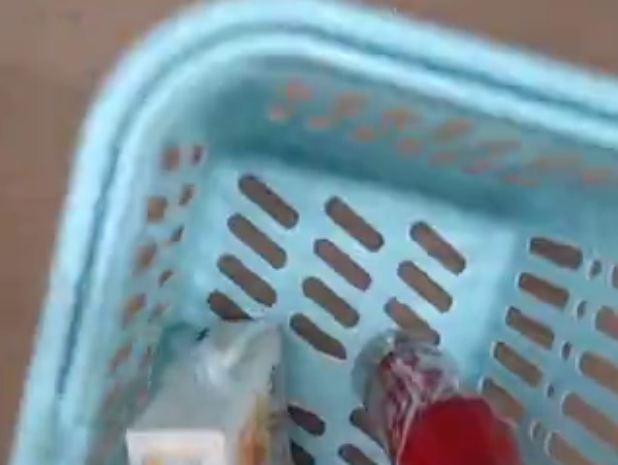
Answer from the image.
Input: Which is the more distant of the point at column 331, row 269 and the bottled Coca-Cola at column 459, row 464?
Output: The point at column 331, row 269.
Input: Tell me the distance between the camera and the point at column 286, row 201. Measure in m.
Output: Approximately 0.400 m.
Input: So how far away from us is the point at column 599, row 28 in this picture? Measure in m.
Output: Approximately 0.406 m.
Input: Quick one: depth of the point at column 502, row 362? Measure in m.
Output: Approximately 0.391 m.
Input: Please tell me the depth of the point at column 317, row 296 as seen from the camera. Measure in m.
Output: Approximately 0.409 m.
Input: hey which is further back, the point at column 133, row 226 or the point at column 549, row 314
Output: The point at column 549, row 314.
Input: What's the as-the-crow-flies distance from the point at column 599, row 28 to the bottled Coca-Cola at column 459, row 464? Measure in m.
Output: Approximately 0.245 m.
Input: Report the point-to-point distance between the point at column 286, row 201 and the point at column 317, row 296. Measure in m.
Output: Approximately 0.054 m.
